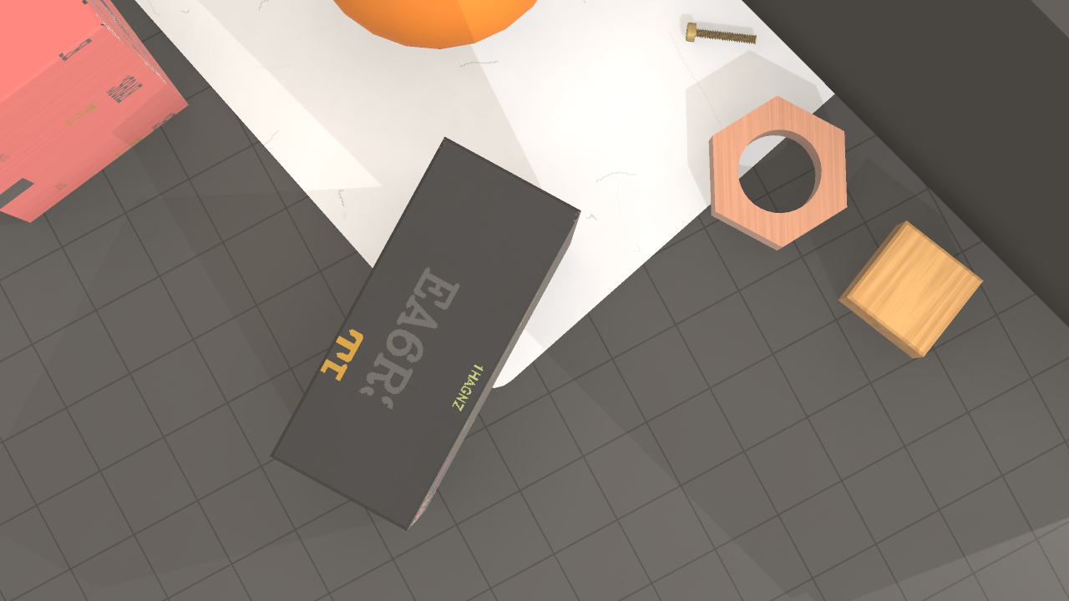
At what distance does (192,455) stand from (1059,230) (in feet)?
0.900

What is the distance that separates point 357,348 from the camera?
82.9 centimetres

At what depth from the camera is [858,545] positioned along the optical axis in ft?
3.277

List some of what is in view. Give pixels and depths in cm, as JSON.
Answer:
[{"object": "nut", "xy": [799, 130], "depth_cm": 98.1}, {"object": "bolt", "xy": [716, 35], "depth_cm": 99.9}]

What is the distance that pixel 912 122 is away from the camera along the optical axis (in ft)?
3.053

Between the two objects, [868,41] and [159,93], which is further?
[159,93]

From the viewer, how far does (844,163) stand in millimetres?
981

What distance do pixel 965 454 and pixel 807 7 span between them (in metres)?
0.159

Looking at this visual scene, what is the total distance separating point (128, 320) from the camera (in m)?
1.000

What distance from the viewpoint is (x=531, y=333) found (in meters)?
0.999

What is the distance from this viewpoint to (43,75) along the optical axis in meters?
0.800

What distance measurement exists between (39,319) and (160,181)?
0.054 meters

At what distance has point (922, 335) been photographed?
3.191 feet

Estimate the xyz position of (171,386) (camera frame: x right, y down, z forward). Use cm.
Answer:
(-10.8, 2.6, 99.9)

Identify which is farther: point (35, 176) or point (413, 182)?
point (413, 182)

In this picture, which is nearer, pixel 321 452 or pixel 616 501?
pixel 321 452

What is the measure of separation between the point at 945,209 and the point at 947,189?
0.091 ft

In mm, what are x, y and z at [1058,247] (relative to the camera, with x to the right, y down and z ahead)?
(140, -14, 902)
